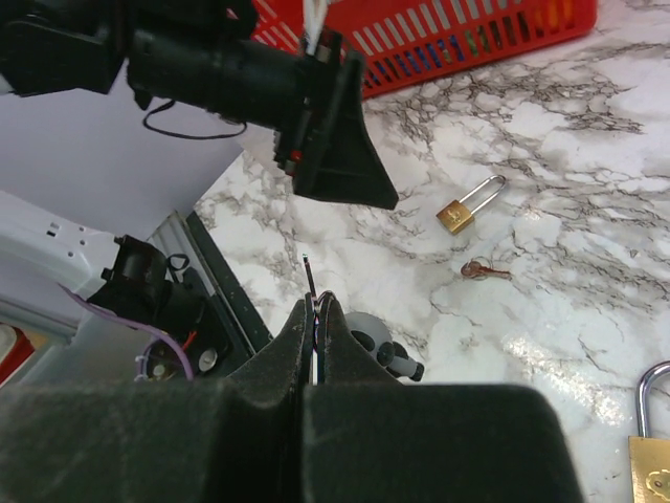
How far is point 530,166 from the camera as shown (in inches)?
15.54

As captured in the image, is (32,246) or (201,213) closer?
(32,246)

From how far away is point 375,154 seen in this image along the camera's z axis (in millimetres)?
296

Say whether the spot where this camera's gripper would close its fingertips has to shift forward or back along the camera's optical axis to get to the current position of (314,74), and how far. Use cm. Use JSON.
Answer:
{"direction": "forward", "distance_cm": 11.8}

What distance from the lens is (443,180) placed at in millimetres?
447

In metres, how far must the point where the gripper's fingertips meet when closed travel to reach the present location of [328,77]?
0.178

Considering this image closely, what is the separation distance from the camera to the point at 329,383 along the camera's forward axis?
76mm

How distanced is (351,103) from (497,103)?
0.880ft

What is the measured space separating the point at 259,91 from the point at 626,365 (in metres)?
0.310

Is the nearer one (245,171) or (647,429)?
(647,429)

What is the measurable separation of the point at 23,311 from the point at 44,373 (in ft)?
0.423

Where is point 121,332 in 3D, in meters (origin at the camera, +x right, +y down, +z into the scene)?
(-0.352, 0.129, 0.666)

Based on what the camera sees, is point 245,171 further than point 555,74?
Yes

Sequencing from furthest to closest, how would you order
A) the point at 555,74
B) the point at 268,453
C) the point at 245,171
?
the point at 245,171 → the point at 555,74 → the point at 268,453

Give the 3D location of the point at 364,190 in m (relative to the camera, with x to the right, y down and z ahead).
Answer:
(0.020, -0.048, 0.310)

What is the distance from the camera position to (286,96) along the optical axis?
11.12 inches

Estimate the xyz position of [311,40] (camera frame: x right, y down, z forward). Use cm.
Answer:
(-1.7, -13.7, 26.2)

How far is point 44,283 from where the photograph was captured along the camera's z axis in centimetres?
71.3

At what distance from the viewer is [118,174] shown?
0.699m

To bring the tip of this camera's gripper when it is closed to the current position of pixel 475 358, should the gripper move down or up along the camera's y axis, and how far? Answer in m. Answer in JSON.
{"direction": "down", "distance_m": 0.066}

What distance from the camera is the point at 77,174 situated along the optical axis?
668 millimetres

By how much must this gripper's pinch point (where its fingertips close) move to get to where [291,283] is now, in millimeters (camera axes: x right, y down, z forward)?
(-50, 16, 351)

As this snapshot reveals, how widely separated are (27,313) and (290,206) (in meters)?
0.519

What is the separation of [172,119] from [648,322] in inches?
27.70

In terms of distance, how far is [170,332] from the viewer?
526mm

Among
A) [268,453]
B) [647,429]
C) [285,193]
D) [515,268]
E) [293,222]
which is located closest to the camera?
[268,453]
